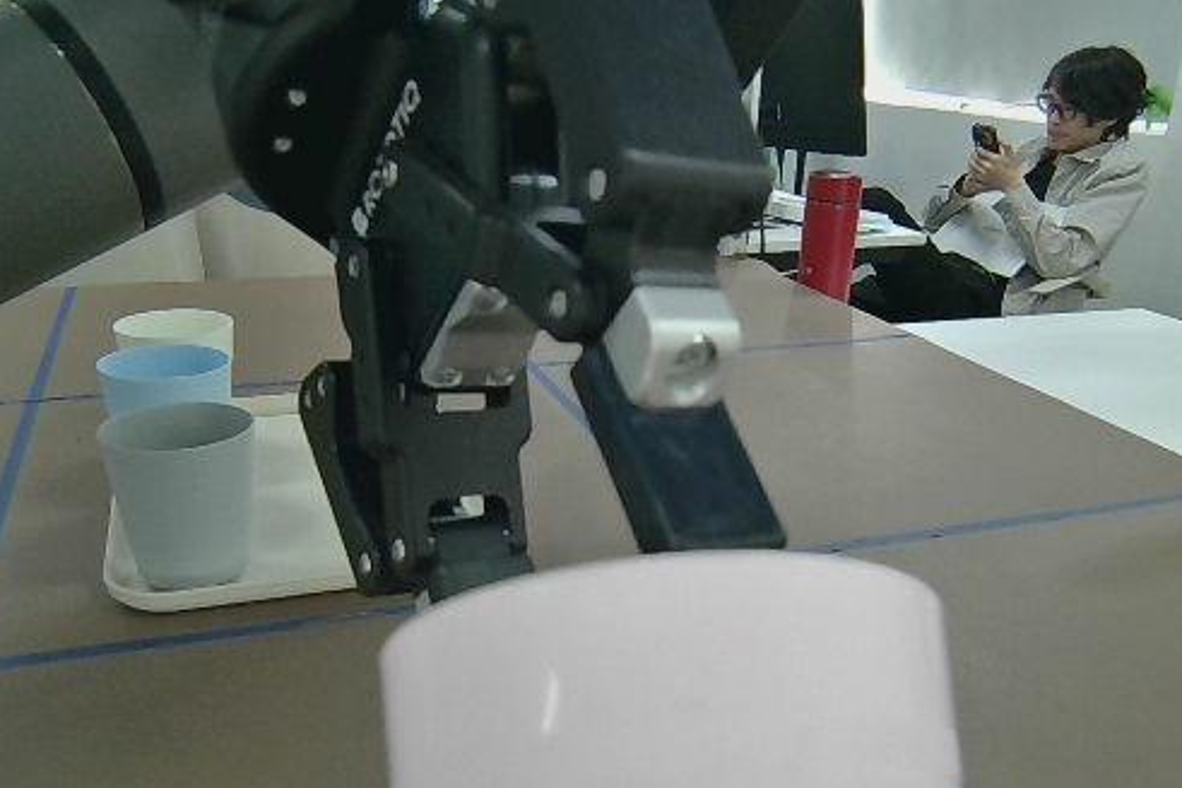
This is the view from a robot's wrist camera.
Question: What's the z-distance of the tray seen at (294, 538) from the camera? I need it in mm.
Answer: 646 millimetres.

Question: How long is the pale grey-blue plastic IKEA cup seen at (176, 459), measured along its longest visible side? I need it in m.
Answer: 0.10 metres.

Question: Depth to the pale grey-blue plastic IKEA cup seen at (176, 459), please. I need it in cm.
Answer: 55 centimetres.

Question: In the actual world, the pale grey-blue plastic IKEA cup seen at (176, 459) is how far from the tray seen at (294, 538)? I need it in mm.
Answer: 113 millimetres.

